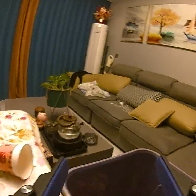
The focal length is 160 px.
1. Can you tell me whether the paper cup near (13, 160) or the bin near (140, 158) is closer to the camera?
The paper cup.
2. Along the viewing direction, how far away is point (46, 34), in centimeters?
About 276.1 centimeters.
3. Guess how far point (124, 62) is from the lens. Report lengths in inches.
About 117.4 inches.
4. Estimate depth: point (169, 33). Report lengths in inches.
About 83.3 inches.
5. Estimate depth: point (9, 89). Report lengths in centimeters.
About 267.3 centimeters.
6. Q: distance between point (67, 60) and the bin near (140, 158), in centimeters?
About 308.1 centimeters.
